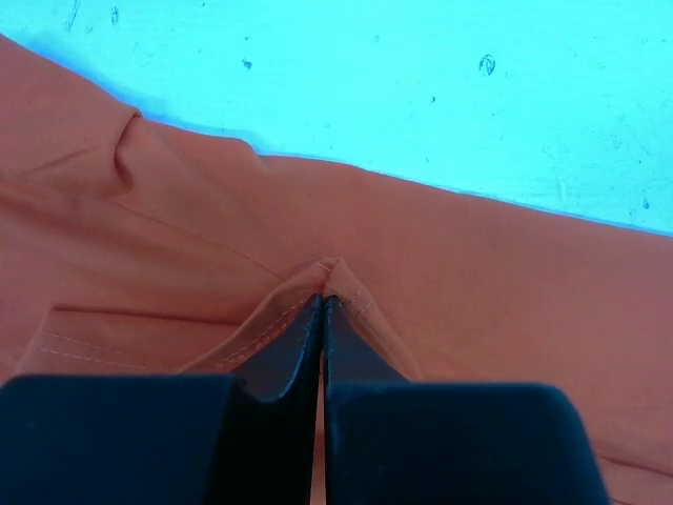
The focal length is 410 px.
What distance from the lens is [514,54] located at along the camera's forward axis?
0.546 ft

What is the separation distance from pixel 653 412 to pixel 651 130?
0.122m

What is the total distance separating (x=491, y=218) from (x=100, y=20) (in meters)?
0.175

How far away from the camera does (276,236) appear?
0.535 ft

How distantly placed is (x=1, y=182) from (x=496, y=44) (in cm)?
19.6

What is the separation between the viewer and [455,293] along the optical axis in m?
0.170

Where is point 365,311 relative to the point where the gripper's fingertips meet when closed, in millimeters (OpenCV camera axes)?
(17, -2, 17)

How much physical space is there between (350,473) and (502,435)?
0.012 m

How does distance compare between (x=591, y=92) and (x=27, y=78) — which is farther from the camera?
(x=591, y=92)

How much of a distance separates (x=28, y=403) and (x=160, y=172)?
0.133 m

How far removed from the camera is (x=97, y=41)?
160 millimetres

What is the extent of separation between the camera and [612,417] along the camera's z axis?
0.584 feet

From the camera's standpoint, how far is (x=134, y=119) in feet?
0.488

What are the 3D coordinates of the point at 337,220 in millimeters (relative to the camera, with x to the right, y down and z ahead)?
(-3, -14, 166)

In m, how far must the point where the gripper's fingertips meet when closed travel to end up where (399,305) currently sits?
0.038

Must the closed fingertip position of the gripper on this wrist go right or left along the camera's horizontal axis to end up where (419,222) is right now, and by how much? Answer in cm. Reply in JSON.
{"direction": "right", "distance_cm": 3.9}

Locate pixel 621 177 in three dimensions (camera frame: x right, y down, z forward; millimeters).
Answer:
(119, -33, 172)

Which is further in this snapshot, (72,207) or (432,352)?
(432,352)

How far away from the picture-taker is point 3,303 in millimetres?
154

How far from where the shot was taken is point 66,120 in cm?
14.6

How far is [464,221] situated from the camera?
170 mm

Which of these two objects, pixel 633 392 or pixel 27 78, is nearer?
pixel 27 78

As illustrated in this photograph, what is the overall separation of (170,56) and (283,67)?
0.045 meters

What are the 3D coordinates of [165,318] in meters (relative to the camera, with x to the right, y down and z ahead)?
(-0.071, 0.025, 0.163)

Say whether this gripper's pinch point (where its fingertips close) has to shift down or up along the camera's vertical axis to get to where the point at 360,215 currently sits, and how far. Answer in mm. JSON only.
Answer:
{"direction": "up", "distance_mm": 41}
